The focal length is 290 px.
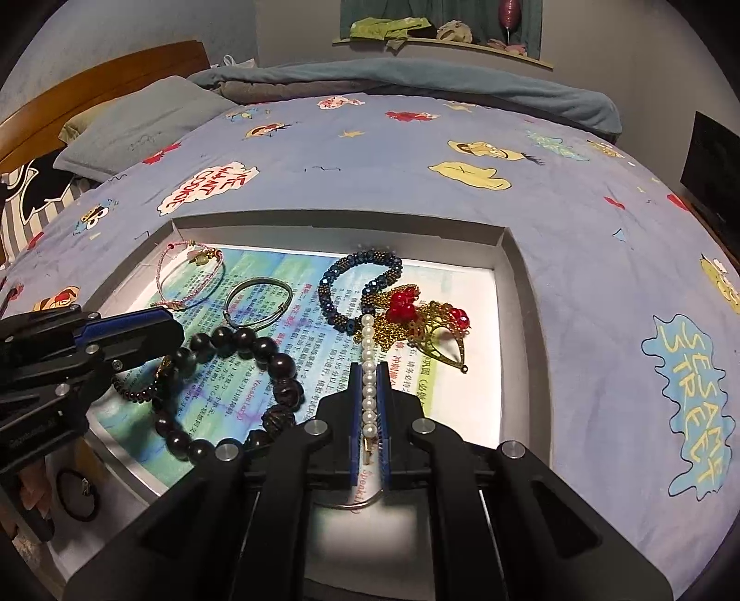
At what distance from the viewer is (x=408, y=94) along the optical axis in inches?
32.15

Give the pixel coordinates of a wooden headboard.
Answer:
(93, 88)

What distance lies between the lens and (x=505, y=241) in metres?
0.156

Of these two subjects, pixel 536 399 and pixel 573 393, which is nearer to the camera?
pixel 536 399

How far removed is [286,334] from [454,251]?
0.381 feet

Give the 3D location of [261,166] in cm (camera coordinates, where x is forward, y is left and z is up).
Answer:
(36.9, 15.6, 20.4)

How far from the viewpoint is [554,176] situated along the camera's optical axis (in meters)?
0.315

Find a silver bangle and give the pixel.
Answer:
(259, 301)

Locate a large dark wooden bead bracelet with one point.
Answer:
[278, 365]

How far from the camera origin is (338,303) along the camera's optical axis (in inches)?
6.65

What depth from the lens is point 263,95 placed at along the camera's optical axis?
34.18 inches

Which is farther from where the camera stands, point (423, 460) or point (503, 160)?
point (503, 160)

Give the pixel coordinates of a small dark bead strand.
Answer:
(134, 393)

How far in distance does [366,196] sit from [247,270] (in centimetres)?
13.7

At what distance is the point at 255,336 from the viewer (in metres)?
0.150

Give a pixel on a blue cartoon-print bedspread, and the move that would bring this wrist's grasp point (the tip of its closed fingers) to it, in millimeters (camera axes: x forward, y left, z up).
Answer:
(601,231), offset (88, -248, 113)

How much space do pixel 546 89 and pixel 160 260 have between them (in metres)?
1.180

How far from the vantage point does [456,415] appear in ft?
0.377

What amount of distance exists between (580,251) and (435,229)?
0.144m

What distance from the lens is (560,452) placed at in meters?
0.095

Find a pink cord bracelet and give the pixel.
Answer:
[174,285]

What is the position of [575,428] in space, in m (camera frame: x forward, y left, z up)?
(0.101, -0.102, -0.061)

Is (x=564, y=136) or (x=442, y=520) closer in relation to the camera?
(x=442, y=520)
